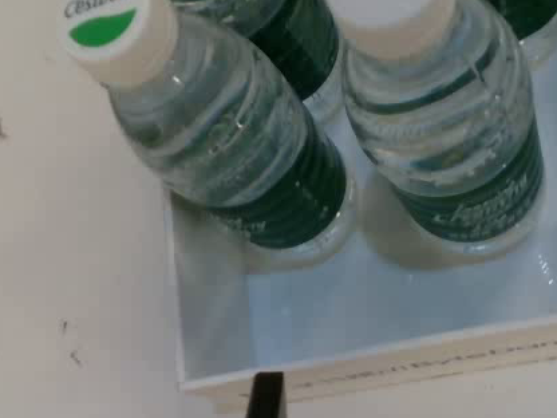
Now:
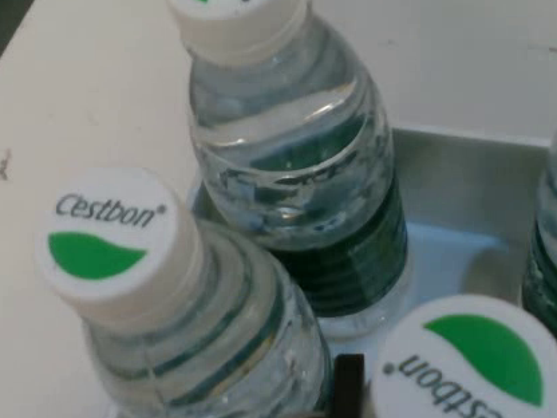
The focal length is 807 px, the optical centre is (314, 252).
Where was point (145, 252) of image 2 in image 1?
[134, 10]
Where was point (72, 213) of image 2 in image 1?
[77, 12]
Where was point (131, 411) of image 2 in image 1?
[178, 171]
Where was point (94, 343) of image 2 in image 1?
[130, 122]
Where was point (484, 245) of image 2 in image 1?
hidden
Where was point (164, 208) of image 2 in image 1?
out of view
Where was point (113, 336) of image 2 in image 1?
[140, 98]
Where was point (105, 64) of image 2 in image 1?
[40, 14]
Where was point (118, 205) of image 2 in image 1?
out of view
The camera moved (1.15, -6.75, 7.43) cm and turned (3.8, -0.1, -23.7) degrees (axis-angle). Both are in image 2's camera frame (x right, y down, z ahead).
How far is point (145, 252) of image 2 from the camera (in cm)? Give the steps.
Same point in image 1: (134, 10)
Lens distortion: small
With the camera's turn undone = (134, 10) rotated by (-3.8, 0.1, 23.7) degrees = (238, 16)
Shift in y = 16 − 252 = -236 px
Pixels from centre = 16 − 252 = -236 px
Depth = (focal length × move down − pixels from centre × move ahead) / shift = (807 × (-6.75) − (-236) × 7.43) / (-236) = (-5447.25 − (-1753.48)) / (-236) = -3693.77 / (-236) = 15.7 cm
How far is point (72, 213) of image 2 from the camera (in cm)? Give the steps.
Same point in image 1: (77, 12)
Lens distortion: small
With the camera's turn undone = (77, 12) rotated by (-3.8, 0.1, 23.7) degrees = (187, -5)
Shift in y = -5 − 213 = -218 px
Pixels from centre = -5 − 252 = -257 px
Depth = (focal length × move down − pixels from centre × move ahead) / shift = (807 × (-6.75) − (-257) × 7.43) / (-218) = (-5447.25 − (-1909.51)) / (-218) = -3537.74 / (-218) = 16.2 cm
